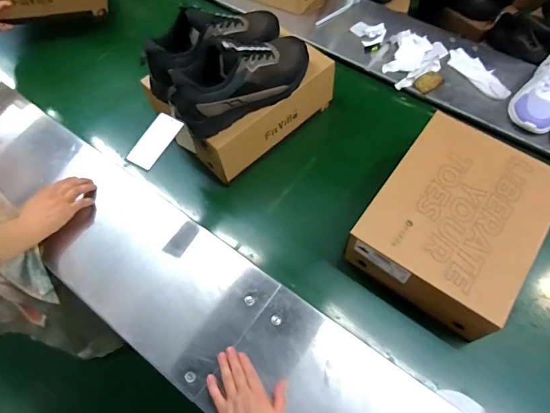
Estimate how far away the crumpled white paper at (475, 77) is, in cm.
96.1
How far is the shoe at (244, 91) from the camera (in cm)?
75.0
